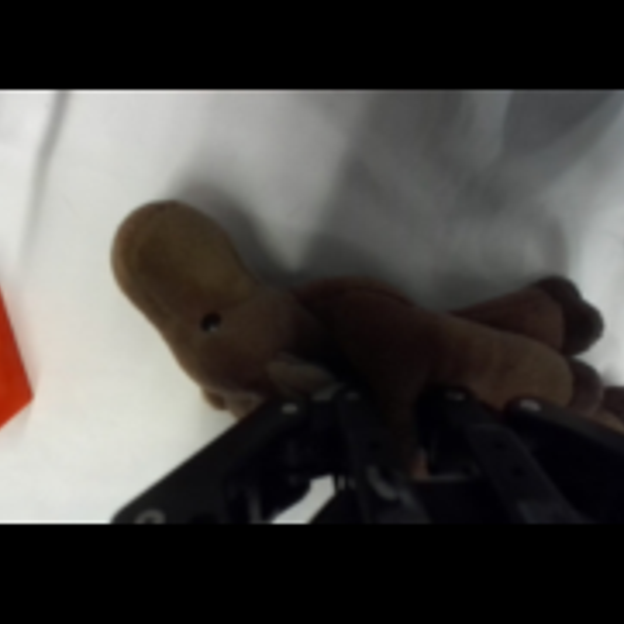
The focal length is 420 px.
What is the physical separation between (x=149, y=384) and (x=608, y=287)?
21.6cm

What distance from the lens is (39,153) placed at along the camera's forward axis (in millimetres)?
164

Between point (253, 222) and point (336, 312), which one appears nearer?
point (336, 312)

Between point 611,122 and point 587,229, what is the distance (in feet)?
0.141

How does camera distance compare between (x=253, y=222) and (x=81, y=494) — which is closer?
(x=253, y=222)

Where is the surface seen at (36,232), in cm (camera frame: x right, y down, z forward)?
(-11.5, -3.3, 17.3)

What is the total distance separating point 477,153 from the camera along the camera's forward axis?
17.2cm

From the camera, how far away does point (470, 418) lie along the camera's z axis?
0.105 m

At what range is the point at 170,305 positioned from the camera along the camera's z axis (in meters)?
0.137

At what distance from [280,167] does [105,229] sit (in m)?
0.078

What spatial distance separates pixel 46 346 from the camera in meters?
0.187

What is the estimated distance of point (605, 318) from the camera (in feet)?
0.642

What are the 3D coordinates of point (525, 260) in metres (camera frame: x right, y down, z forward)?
(0.095, -0.023, 0.186)

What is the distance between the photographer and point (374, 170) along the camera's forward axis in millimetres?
172

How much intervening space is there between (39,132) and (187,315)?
0.100 m

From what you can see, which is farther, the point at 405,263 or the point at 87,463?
the point at 87,463

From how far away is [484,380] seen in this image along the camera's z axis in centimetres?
13.4

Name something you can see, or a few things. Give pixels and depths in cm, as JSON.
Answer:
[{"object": "deer", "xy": [353, 343], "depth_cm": 13.5}]
